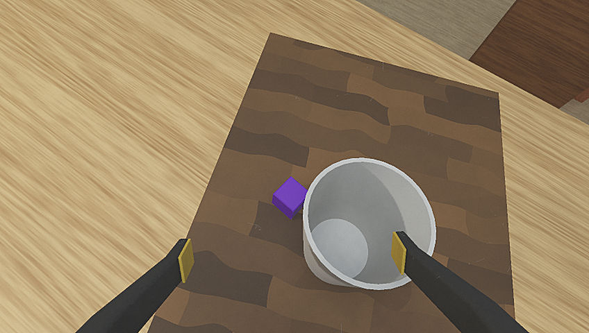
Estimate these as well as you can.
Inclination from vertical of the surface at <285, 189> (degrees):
90
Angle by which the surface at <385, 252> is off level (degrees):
82
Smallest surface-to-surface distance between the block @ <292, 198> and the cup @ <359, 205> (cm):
1.4
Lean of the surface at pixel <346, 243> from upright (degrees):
90
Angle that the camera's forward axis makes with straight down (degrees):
27
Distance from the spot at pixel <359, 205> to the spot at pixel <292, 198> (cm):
5.7
